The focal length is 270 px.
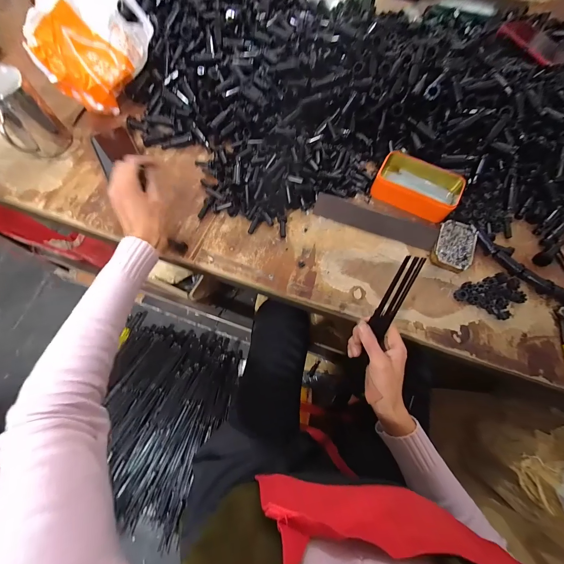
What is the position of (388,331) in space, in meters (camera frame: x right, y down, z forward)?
(0.153, 0.071, 0.389)

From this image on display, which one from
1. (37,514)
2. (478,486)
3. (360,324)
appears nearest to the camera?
(37,514)

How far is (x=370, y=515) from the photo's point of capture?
242 mm

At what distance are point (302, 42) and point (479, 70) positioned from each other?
34.7 cm

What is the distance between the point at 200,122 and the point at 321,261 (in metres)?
0.374

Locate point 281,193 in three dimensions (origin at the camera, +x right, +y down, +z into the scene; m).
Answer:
(-0.001, -0.157, 0.478)

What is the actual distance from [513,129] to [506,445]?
562 mm

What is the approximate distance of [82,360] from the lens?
0.300 meters

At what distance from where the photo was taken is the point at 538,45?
1.885 ft

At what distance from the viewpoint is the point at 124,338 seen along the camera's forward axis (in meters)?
1.083

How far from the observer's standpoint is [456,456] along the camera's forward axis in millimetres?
569

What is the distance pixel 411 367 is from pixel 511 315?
175 mm

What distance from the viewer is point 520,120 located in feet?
1.595

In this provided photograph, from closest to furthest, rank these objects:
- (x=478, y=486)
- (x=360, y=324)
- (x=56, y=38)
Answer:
(x=360, y=324) → (x=56, y=38) → (x=478, y=486)

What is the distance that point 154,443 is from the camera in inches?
35.33

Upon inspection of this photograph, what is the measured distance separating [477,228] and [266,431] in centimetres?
50.6

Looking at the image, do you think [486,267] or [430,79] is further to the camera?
[430,79]

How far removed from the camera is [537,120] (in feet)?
1.561

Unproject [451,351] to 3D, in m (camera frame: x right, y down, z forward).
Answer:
(0.262, 0.108, 0.419)

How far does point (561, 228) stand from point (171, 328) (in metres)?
1.187

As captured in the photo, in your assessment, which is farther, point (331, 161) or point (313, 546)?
point (331, 161)

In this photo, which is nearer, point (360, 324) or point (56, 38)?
point (360, 324)

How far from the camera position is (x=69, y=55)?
44.4 centimetres
